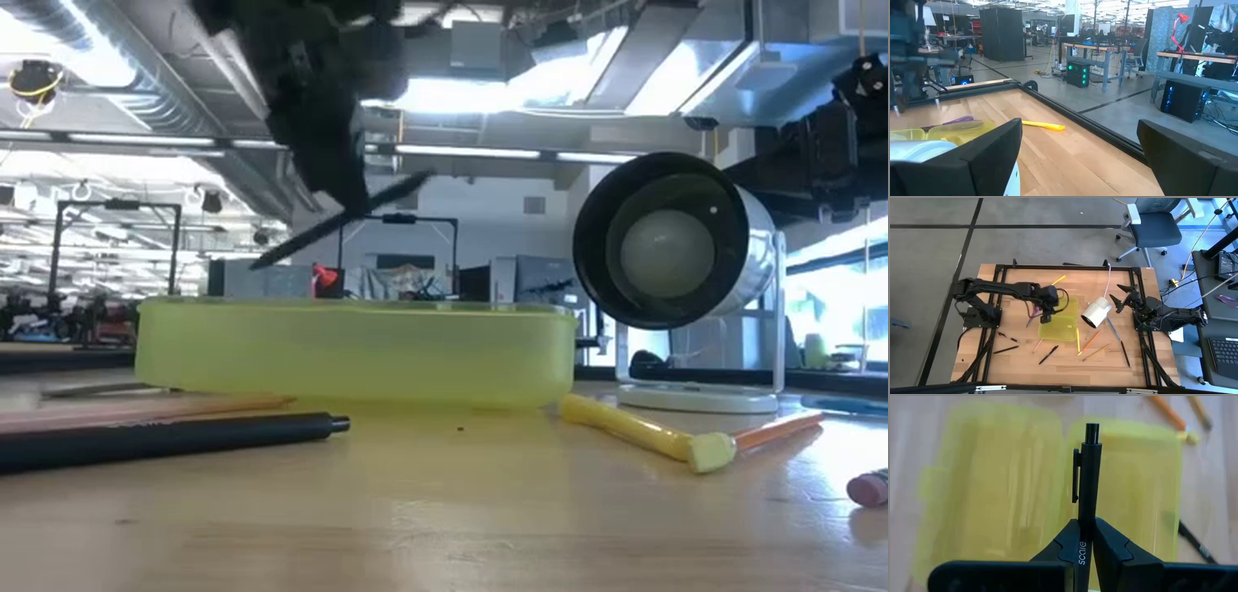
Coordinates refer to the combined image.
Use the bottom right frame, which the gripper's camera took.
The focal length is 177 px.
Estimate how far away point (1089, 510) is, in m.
0.090
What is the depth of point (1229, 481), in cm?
27.5
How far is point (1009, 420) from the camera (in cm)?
23.8
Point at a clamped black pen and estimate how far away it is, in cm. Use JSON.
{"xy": [1088, 477], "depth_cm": 8.5}
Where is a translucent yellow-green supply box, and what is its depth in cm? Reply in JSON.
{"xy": [998, 493], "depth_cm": 22.3}
